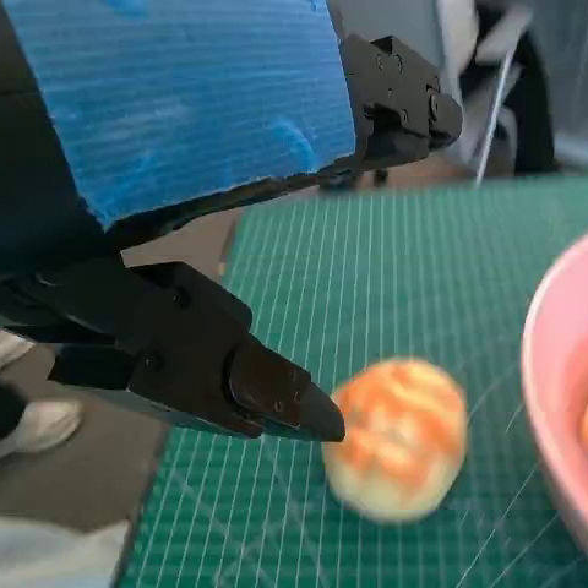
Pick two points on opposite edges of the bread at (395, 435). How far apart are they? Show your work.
Actual size ~ 7.6 cm
Edges: (395, 359), (395, 521)
Size in the image = 521 - 359 = 162 px
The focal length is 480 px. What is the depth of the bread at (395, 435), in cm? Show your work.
Distance from the camera = focal length * actual size / size in the image = 480 * 7.6 / 162 = 22.5 cm
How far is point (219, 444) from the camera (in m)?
0.274
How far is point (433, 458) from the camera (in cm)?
21.6
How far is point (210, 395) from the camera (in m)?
0.089
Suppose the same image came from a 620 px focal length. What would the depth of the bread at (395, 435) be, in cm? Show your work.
Distance from the camera = focal length * actual size / size in the image = 620 * 7.6 / 162 = 29.1 cm
